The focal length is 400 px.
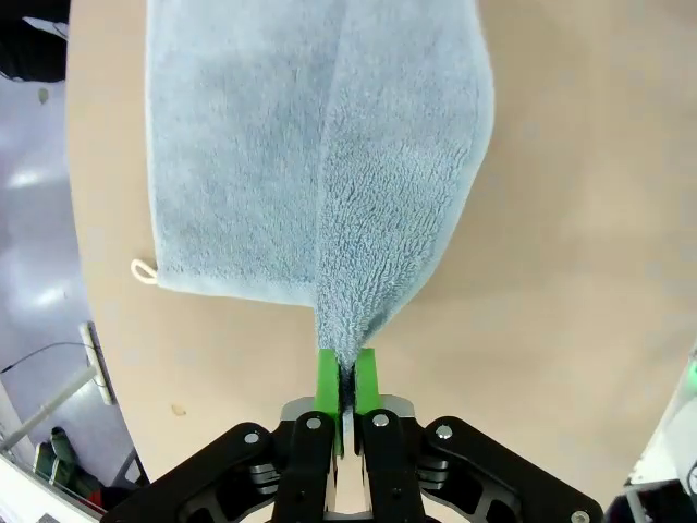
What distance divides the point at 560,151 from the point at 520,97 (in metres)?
0.045

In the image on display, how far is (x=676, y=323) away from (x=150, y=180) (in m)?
0.460

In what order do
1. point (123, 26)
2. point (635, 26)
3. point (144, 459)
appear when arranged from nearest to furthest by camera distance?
1. point (635, 26)
2. point (123, 26)
3. point (144, 459)

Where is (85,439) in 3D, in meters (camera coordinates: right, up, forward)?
(-1.768, -1.152, 2.077)

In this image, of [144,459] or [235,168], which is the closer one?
[235,168]

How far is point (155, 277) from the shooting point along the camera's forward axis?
0.332m

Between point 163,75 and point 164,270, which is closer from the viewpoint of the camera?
point 163,75

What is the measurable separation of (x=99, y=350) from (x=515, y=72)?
210.3cm

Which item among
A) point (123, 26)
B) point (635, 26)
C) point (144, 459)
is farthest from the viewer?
point (144, 459)

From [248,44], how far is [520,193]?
21.7 centimetres

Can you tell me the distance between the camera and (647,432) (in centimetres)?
28.2

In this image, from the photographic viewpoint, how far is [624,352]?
26.3 centimetres

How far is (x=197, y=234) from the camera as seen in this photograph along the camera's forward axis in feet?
1.006

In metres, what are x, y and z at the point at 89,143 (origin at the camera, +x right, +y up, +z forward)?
(-0.241, 0.118, 0.303)

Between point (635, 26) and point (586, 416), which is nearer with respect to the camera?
point (635, 26)

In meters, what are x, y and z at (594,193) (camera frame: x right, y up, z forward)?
(0.171, 0.052, 0.232)

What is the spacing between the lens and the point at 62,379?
191.8cm

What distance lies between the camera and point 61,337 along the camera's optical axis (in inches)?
69.79

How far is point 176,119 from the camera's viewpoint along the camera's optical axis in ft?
0.905

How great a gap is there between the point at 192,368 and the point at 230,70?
0.899 ft

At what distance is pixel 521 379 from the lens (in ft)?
0.955

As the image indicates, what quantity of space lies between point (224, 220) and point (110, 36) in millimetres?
208

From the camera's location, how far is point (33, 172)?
1445mm
